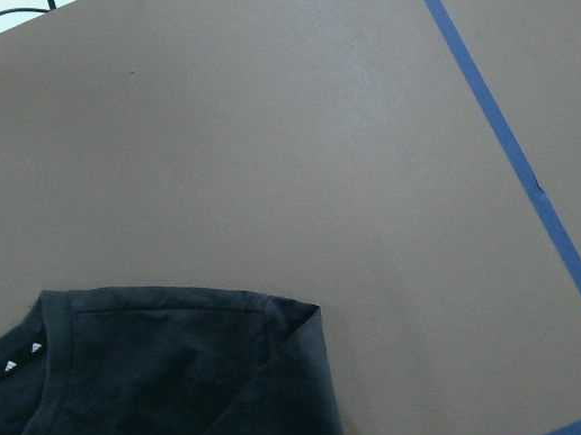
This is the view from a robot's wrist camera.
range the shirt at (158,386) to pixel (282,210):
13.2 cm
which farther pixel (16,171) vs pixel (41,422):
pixel (16,171)
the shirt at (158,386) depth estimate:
31.9 cm
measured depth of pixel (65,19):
40.3 cm
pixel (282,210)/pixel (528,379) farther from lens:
pixel (282,210)
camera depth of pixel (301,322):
31.1 cm
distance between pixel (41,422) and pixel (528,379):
29.1 cm
